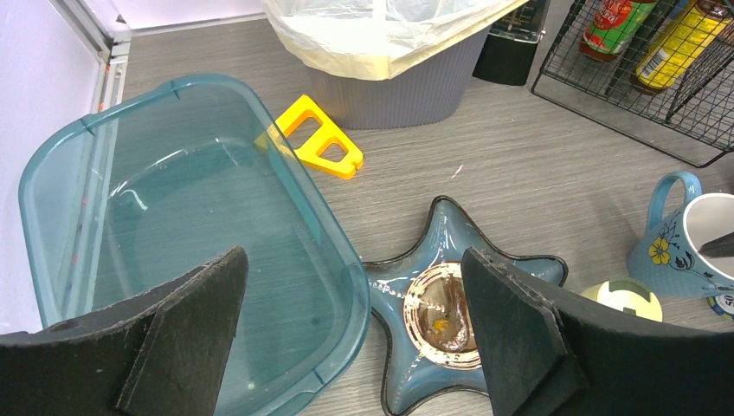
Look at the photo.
The horizontal direction the translucent teal tub located at (154, 188) must move in the image to reach the star-shaped dish located at (416, 288) is right.
Relative to the gripper, the ribbed grey bin located at (408, 100) is on the right.
Looking at the image, the ribbed grey bin located at (408, 100) is positioned relative to the star-shaped dish located at (416, 288) in this vertical direction: up.
The ribbed grey bin located at (408, 100) is the target; the vertical direction the translucent teal tub located at (154, 188) needs to travel in the image is up.
